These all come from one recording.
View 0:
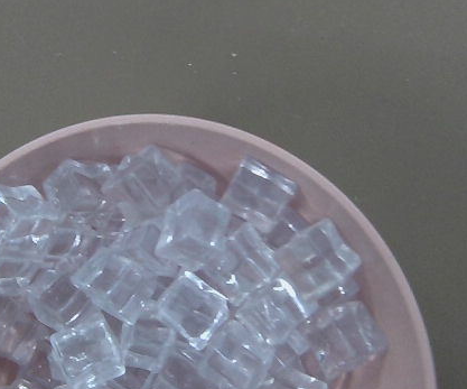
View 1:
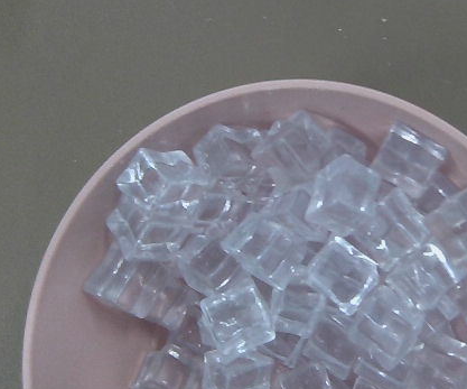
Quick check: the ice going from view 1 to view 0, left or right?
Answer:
Left
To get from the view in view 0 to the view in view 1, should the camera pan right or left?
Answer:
Left
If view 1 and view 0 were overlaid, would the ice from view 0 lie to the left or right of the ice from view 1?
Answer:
Left
